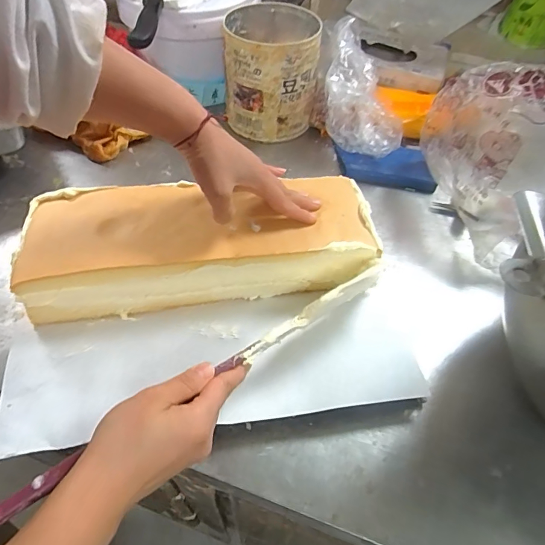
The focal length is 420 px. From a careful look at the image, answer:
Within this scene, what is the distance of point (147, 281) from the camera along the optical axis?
0.402 metres

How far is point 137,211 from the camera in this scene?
42.5cm

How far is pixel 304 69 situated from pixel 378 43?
22.1 cm

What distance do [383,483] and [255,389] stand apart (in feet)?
0.457

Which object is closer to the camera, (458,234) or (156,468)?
(156,468)

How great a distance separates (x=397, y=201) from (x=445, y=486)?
0.366 metres

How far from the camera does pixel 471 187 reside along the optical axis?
492 millimetres

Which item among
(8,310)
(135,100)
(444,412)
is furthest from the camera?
(8,310)

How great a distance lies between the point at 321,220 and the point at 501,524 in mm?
315

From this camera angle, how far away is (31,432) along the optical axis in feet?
1.164

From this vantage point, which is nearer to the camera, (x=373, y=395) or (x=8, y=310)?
(x=373, y=395)

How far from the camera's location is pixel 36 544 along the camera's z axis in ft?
0.773

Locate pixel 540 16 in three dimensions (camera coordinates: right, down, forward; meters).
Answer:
(0.435, -0.415, 0.674)

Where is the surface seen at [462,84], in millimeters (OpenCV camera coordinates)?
(231, -229, 505)

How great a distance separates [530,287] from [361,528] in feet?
0.772

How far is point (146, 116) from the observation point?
1.084 feet

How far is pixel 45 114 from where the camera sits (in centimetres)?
29.5

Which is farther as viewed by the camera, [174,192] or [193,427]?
[174,192]

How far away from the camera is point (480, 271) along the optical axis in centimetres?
50.8

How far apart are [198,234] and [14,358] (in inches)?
8.25

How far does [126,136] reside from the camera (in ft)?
2.060

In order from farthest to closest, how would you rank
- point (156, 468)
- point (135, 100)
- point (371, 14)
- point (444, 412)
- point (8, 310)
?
1. point (371, 14)
2. point (8, 310)
3. point (444, 412)
4. point (135, 100)
5. point (156, 468)

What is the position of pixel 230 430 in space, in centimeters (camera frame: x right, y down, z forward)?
(-4.0, 14.9, 39.4)
